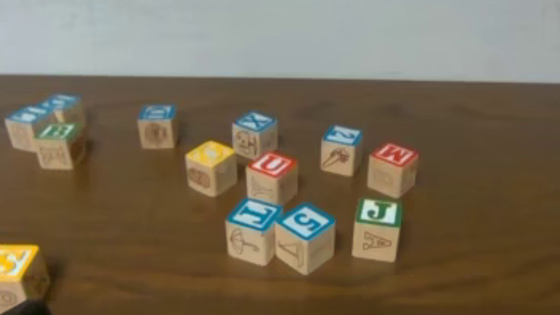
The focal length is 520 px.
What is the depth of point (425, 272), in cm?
34.7
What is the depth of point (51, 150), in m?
0.436
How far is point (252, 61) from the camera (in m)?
0.618
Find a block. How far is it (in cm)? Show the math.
Location: (306, 228)
Edge pixels: (305, 204), (305, 274)
Size in pixels = 274 − 204 = 70 px
Real size ≈ 4.7 cm
Distance from the camera = focal length × real size ÷ size in pixels = 520 × 4.7 ÷ 70 = 34.9 cm
